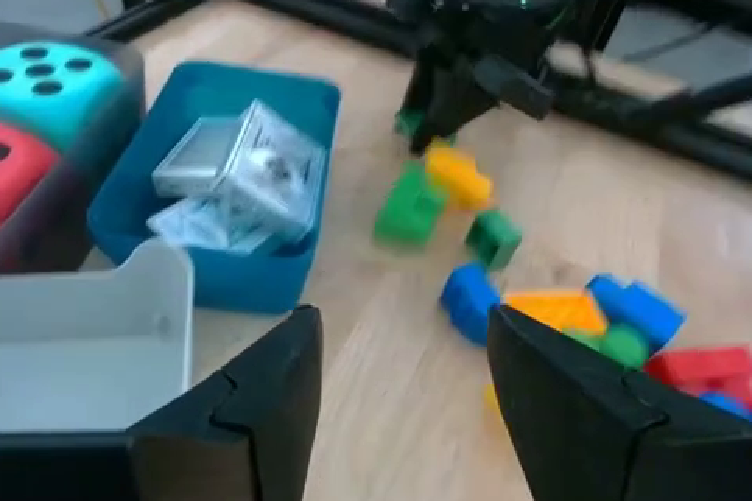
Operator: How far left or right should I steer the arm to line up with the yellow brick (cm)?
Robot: 7.0 cm to the right
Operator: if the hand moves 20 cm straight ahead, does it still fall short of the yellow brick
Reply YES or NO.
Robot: YES
